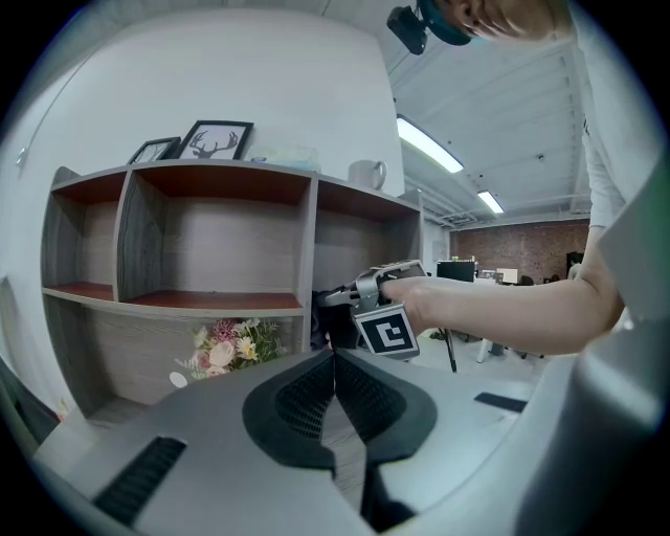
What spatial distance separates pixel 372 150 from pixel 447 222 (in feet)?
15.939

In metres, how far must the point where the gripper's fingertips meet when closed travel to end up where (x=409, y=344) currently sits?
0.079

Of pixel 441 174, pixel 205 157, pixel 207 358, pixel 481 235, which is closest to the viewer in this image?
pixel 207 358

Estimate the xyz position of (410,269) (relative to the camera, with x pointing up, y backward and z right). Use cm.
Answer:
(-0.2, -22.6, 11.5)

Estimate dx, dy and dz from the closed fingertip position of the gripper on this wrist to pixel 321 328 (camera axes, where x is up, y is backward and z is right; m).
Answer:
(-0.047, -0.143, -0.030)

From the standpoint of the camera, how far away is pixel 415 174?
2.431 m

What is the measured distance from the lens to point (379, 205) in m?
0.327

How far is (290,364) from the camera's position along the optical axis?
8.5cm

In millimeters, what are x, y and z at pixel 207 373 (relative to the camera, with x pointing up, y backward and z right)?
(-157, -170, -189)

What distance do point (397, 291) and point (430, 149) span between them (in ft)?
6.710

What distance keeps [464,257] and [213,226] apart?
5.579m

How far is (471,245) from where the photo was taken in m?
3.797

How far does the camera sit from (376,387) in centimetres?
6.7

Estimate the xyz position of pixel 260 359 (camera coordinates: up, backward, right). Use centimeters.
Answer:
(-15.9, -23.6, -13.0)

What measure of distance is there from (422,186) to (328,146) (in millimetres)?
3195

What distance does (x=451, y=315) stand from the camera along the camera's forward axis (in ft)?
0.488

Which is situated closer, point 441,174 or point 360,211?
point 360,211

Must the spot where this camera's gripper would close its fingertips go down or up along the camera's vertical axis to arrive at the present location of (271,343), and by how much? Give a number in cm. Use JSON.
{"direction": "down", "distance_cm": 8.8}

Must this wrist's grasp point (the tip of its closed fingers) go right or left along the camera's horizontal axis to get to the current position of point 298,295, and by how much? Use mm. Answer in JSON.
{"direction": "left", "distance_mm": 73}

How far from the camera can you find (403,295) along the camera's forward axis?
0.588ft

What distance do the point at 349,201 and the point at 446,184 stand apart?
3457 mm

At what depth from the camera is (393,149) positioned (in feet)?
1.570

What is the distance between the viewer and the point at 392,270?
219 mm

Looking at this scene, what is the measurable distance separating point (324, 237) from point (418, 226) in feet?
0.744

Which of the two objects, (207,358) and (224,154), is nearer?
(207,358)

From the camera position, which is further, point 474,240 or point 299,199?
point 474,240

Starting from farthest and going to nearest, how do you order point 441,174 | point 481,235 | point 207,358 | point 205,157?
point 481,235 > point 441,174 > point 205,157 > point 207,358
